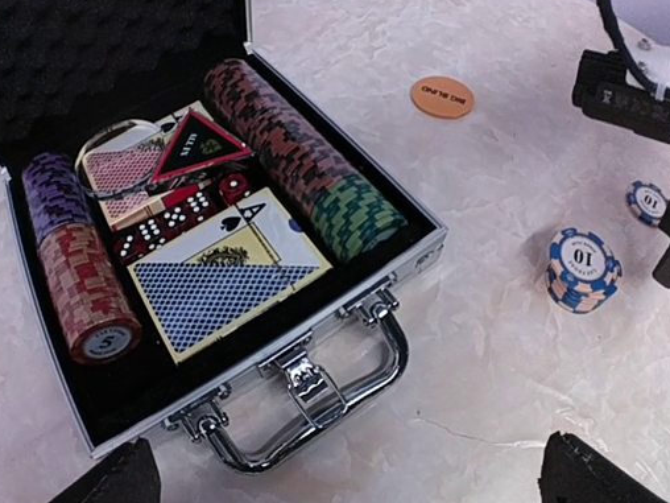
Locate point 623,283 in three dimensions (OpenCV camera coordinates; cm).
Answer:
(17.8, 2.1, 25.0)

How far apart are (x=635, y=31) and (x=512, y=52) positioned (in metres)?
0.209

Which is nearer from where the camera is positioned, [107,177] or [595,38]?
[107,177]

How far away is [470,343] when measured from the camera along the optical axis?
0.234 metres

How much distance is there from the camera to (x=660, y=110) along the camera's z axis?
0.156m

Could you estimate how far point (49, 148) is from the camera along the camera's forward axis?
26.4 cm

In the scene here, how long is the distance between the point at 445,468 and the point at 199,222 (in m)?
0.181

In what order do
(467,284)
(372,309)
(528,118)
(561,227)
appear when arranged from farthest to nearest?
(528,118) → (561,227) → (467,284) → (372,309)

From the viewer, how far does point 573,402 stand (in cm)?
21.4

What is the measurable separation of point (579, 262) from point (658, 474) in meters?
0.128

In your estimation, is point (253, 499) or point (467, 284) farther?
point (467, 284)

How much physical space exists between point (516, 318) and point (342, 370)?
3.89 inches

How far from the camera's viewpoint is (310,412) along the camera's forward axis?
0.668 feet

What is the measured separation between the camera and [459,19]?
406mm

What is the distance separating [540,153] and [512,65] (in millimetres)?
110

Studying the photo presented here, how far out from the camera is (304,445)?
204 mm

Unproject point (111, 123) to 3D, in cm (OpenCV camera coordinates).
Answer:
(-15.0, -8.5, 28.1)

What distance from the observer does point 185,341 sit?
0.210 m

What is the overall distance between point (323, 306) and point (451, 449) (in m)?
0.093

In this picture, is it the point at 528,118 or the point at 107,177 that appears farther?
the point at 528,118

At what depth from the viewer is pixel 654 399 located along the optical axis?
210mm

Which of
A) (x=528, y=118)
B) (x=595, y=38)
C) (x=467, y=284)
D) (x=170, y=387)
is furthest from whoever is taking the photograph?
(x=595, y=38)

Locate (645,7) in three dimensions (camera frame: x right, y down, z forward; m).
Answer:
(0.380, -0.296, 0.426)
